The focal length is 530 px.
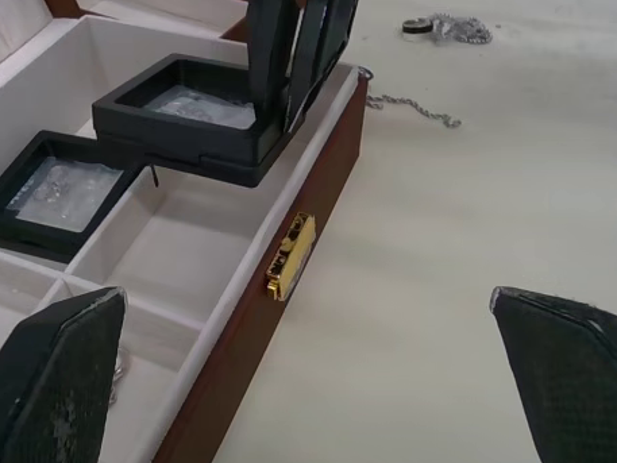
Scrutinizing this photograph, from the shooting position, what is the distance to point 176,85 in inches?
9.87

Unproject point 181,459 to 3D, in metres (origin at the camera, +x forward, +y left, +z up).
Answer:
(0.161, 0.040, -0.072)

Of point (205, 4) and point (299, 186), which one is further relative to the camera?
point (205, 4)

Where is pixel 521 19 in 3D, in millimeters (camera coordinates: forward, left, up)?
(410, -157, 156)

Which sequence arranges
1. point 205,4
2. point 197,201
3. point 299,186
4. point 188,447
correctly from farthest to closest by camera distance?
point 205,4 → point 197,201 → point 299,186 → point 188,447

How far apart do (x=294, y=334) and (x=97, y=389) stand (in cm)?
15.9

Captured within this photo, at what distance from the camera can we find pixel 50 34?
0.961 ft

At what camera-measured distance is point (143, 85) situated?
0.229 metres

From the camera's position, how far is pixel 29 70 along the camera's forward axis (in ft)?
0.891

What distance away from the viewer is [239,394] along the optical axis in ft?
0.685

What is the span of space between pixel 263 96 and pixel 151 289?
10.4 centimetres

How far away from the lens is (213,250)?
0.257 m

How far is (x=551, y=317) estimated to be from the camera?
0.280 feet

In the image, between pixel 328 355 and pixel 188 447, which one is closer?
pixel 188 447

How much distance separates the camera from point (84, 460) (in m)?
0.074

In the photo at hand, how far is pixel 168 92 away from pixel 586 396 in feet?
0.712

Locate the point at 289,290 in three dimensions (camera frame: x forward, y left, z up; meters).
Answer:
(0.234, 0.008, -0.026)

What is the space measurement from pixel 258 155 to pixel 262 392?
0.097 meters

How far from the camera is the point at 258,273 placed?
0.190 meters

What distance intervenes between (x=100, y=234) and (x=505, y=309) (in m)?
0.184

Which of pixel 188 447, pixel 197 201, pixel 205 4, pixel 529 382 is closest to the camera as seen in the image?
pixel 529 382

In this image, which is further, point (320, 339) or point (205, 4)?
point (205, 4)

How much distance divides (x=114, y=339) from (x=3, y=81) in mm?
229
